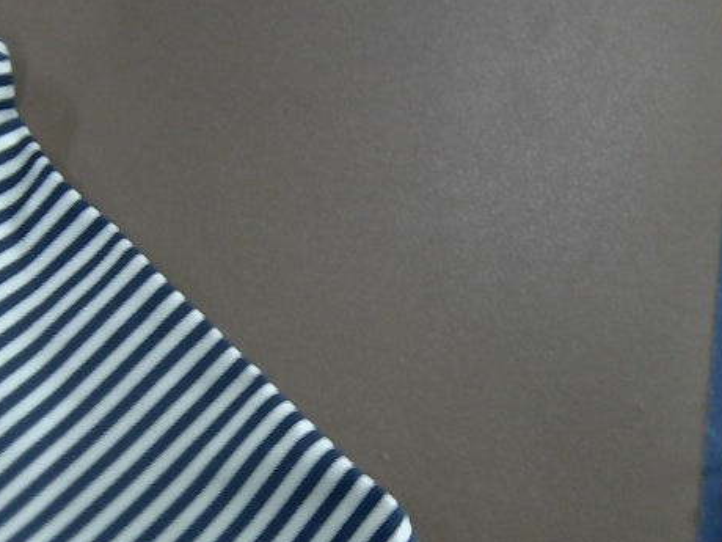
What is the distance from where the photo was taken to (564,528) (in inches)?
6.41

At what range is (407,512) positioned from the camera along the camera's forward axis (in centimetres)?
16.3

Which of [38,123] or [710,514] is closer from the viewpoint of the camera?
[710,514]

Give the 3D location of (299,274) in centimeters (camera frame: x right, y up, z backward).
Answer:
(-1.5, -0.1, -17.7)

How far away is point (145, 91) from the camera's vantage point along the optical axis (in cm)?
18.8

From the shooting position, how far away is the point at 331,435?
16.7cm

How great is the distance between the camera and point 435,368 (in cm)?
17.1

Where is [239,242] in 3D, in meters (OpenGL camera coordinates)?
(-0.030, 0.007, -0.178)

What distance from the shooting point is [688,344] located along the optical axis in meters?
0.17

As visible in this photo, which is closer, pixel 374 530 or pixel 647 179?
pixel 374 530

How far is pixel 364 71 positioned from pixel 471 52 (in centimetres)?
2.9

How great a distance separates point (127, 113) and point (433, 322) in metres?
0.10

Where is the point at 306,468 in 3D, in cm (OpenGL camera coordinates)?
(-1.2, -4.4, -16.3)

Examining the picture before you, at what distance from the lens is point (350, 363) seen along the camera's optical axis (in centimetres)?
17.1

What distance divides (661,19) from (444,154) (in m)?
0.07

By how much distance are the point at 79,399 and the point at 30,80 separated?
8.6cm

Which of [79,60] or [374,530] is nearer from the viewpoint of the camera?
[374,530]

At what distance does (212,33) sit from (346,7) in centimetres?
3.7

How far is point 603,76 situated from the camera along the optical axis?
190mm

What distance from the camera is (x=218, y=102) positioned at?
0.19m

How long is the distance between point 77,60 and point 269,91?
0.05 metres
